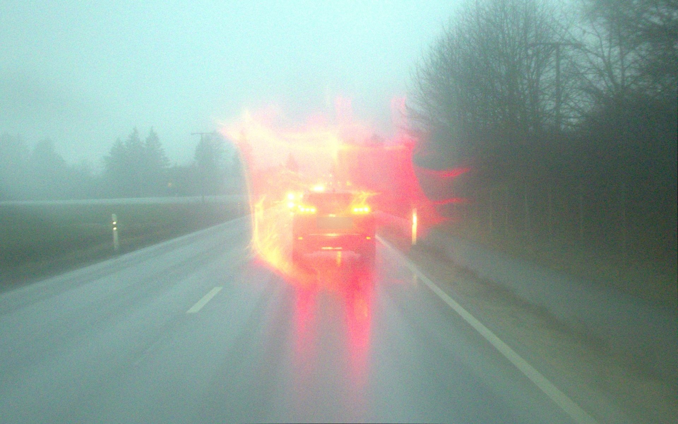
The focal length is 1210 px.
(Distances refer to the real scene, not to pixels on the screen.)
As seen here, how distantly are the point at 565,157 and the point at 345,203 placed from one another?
19.6 metres

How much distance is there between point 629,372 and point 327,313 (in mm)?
13720

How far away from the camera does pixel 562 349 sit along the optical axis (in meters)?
12.5

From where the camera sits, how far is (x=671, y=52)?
19.0 metres

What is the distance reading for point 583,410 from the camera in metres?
8.50

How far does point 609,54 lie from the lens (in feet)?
65.0

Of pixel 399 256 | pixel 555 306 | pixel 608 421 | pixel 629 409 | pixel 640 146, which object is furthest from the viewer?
pixel 640 146

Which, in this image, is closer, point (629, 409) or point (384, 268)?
point (629, 409)

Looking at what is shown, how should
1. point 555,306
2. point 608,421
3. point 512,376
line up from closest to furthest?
point 608,421, point 512,376, point 555,306

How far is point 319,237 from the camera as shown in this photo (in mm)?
24419

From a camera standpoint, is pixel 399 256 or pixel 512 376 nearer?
pixel 512 376

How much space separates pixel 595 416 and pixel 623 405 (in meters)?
1.15

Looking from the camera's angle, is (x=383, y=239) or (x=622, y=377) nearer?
(x=622, y=377)

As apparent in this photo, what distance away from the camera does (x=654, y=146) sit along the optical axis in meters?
30.6

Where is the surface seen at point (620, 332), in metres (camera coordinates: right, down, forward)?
(3.50, 1.52, 14.90)

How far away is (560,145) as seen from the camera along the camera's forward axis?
4277 cm

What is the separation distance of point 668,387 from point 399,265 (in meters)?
14.0

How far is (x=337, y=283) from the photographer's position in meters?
24.4

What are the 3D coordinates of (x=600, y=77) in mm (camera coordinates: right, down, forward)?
(6287, -3095, 28874)

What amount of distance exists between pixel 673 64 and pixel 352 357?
29.5 feet

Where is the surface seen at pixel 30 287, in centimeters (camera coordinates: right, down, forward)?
(-508, 131, 2004)

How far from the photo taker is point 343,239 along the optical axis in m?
24.4

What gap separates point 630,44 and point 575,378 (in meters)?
10.4
